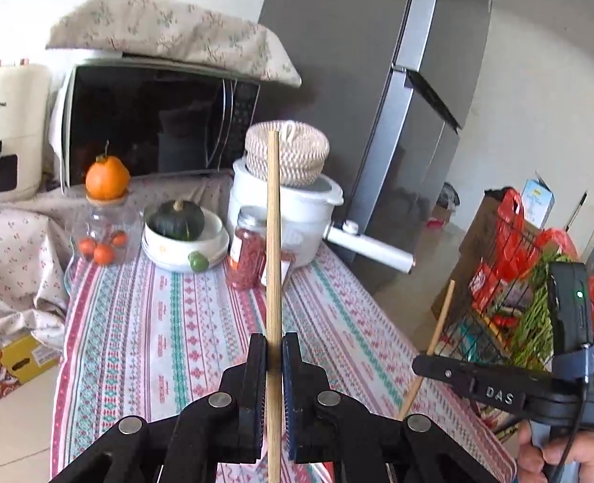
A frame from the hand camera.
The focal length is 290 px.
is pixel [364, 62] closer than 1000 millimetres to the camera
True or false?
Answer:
true
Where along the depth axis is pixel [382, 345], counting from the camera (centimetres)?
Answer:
49.6 centimetres
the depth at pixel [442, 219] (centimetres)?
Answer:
267.7 centimetres
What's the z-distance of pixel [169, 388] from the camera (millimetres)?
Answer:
306 millimetres
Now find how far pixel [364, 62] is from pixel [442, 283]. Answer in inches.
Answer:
56.3 inches
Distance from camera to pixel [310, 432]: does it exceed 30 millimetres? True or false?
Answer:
true
